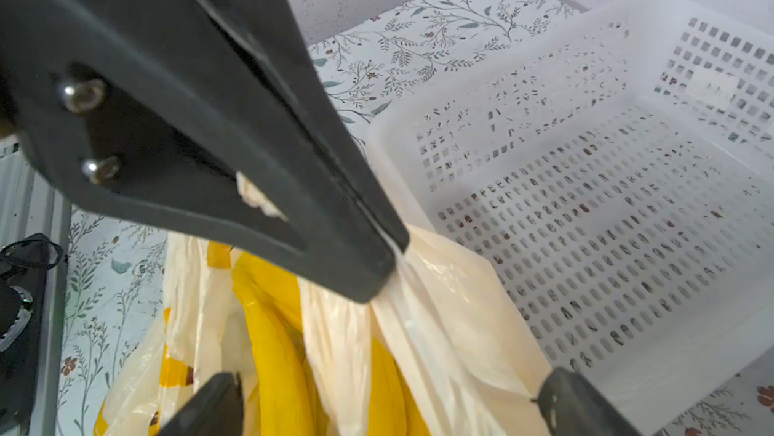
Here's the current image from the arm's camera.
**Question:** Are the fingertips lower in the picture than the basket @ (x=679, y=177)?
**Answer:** Yes.

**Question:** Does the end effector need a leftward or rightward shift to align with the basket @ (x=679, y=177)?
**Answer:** Easy: right.

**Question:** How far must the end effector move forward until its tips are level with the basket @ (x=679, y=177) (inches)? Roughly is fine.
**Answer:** It's 11in.

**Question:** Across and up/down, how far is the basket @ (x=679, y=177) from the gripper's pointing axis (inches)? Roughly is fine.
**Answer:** It's 10in right and 4in down.

